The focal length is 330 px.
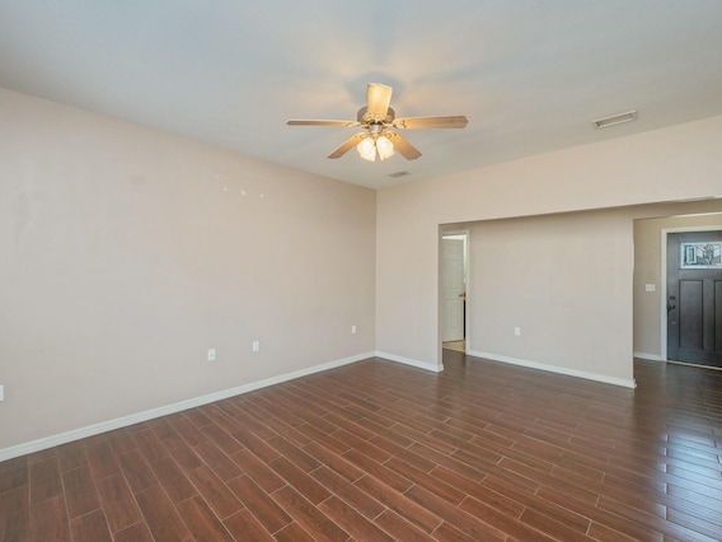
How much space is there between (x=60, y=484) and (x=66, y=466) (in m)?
0.23

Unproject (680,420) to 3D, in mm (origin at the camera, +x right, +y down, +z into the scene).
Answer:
(2997, 1402, 3129)

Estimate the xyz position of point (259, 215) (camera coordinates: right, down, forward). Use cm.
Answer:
(-121, -66, 399)

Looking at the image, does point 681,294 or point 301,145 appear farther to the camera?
point 681,294

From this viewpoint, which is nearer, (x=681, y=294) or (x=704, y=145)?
(x=704, y=145)

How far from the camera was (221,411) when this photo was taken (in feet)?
11.0

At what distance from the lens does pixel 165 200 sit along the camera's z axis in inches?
129

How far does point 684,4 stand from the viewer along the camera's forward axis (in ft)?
5.35

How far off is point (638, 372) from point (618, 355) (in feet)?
2.93

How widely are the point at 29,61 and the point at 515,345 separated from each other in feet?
19.2

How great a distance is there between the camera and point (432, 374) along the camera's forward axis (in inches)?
179

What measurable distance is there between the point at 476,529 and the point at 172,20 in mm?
3209

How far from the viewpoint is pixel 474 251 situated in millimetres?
5459

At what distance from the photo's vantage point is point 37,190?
261cm

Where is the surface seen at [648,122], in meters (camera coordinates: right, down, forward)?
(2.49, -1.28, 2.89)

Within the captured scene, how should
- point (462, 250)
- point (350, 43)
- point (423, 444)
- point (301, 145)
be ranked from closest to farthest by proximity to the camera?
point (350, 43) → point (423, 444) → point (301, 145) → point (462, 250)

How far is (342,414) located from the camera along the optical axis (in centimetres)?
332

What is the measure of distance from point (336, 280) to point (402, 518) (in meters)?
3.28

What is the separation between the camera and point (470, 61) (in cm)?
208

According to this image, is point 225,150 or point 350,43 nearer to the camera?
point 350,43

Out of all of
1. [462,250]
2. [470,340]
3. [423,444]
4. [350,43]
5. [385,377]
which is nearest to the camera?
[350,43]

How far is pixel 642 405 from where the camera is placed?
348 centimetres

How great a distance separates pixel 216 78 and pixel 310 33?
0.84 m
